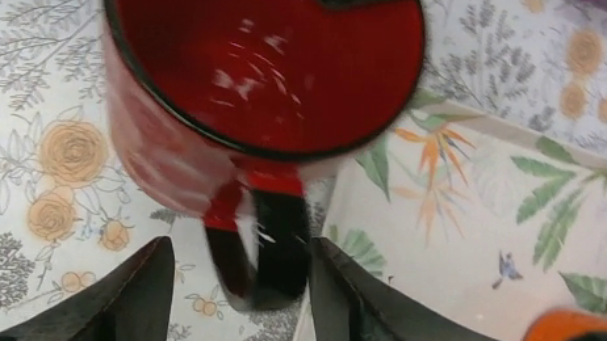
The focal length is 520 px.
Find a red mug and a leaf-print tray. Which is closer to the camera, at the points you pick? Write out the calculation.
Red mug: at (245, 87), depth ≈ 20.1 cm
Leaf-print tray: at (498, 224), depth ≈ 40.6 cm
Comparison: 20.1 < 40.6
Closer: red mug
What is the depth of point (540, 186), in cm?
41.6
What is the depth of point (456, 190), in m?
0.391
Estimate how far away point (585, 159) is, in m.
0.417
